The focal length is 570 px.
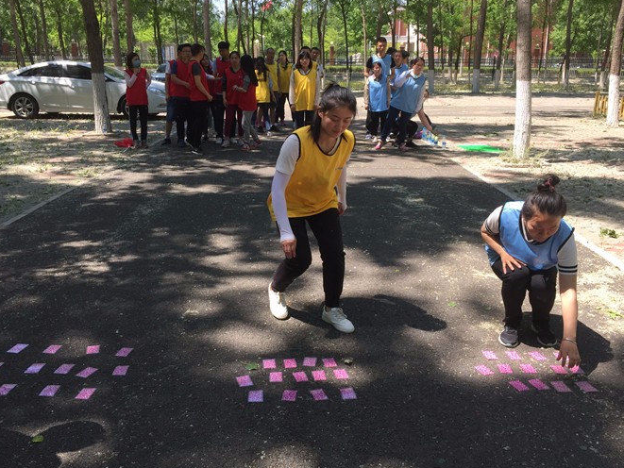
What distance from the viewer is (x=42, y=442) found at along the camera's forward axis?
9.28ft

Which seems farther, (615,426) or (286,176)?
(286,176)

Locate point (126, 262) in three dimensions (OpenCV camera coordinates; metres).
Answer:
(-1.75, 0.27, 5.34)

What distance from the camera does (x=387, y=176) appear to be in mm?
9204

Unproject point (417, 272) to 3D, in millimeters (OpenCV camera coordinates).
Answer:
(951, 345, 5207)

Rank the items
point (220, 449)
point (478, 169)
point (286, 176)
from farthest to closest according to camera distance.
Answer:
point (478, 169) → point (286, 176) → point (220, 449)

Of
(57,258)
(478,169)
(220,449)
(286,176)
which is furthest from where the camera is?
(478,169)

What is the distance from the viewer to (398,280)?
197 inches

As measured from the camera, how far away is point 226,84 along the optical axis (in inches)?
451

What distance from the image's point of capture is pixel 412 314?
4.36m

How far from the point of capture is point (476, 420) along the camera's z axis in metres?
3.07

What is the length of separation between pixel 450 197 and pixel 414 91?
3.75 meters

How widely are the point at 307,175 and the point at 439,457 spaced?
1.84 metres

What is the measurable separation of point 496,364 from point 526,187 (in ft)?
17.4

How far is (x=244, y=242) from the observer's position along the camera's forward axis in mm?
5957

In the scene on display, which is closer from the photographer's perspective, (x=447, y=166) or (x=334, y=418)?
(x=334, y=418)

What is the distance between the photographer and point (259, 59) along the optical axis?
502 inches

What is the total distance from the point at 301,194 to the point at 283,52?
1126 cm

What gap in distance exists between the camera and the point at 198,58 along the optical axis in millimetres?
10841

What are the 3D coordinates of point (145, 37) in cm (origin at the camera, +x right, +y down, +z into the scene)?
(-1920, -2273, 6616)

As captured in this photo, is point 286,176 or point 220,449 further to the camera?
point 286,176

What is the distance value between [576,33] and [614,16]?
378 inches

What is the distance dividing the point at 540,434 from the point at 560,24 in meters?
57.1
